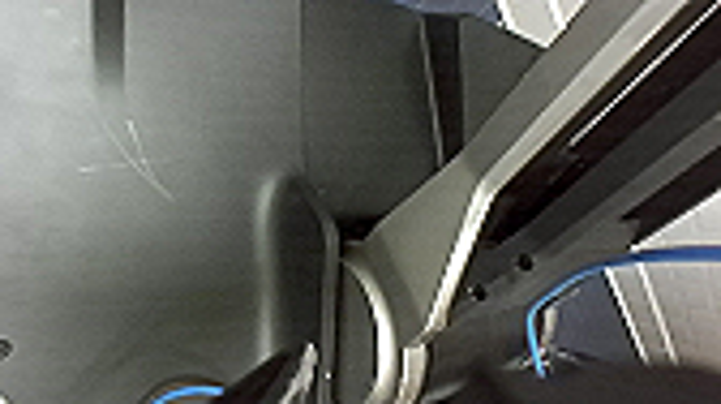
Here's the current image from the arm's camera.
Query: How far back from the lens is the spot at pixel <259, 225>? Reply in plain English.
Result: Estimated at 10.9 inches.
Query: How much farther from the viewer is the spot at pixel <495, 212> than the spot at pixel <615, 165>? Reply in plain English.
Result: My estimate is 1.9 inches.
Query: For this image, determine the depth of the spot at pixel <178, 53>. Reply in plain English.
Result: Looks like 9.9 inches.
Query: Can you tell how far the spot at pixel <714, 79> is from the camera? Reply in plain English.
Result: The depth is 5.5 inches.
Query: What distance is the spot at pixel <319, 45> from the camera at? Reply in plain English.
Result: I'd say 14.2 inches.
Query: How far does the spot at pixel <276, 272> lie from the point of view of this shot? Reply in plain English.
Result: Roughly 10.8 inches.
